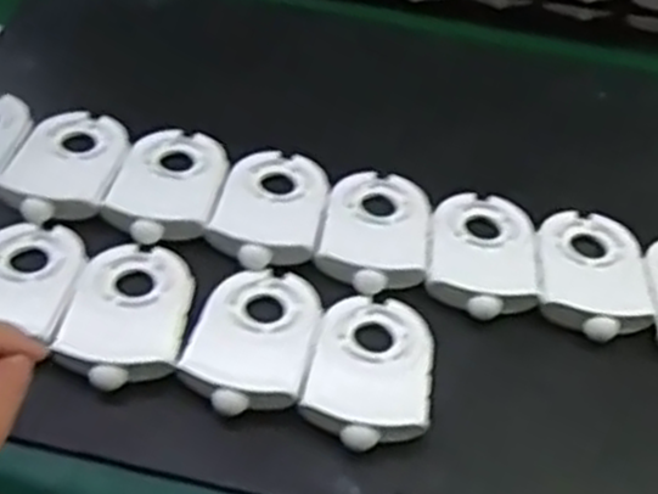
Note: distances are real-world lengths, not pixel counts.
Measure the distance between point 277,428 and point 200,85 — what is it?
0.852ft

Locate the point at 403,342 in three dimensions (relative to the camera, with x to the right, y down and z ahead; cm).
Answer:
(3.7, 4.7, 46.6)

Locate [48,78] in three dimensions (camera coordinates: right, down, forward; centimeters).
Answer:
(-17.4, -10.4, 58.0)

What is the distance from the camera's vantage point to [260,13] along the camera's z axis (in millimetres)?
682

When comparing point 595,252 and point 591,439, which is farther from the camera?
point 595,252

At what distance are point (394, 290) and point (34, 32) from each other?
305 millimetres

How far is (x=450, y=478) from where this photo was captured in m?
0.424

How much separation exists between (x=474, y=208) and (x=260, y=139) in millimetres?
134

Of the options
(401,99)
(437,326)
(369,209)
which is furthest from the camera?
(401,99)

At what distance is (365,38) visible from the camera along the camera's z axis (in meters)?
0.663

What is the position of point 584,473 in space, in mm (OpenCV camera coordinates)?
(117, 104, 430)

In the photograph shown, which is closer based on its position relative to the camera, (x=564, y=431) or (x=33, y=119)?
(x=564, y=431)

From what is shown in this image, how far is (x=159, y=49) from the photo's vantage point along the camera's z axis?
0.624 meters

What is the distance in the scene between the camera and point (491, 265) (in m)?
0.499

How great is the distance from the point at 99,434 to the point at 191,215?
0.442ft

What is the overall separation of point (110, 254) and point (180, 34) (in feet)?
0.711

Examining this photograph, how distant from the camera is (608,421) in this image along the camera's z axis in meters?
0.450

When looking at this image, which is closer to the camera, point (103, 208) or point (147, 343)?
point (147, 343)

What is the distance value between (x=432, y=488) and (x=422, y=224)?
15.5cm

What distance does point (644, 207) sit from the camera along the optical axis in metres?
0.551

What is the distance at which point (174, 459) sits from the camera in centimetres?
42.1

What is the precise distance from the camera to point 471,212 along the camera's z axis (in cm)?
53.0

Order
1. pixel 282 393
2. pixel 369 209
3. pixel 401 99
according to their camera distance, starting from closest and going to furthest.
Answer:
pixel 282 393 < pixel 369 209 < pixel 401 99
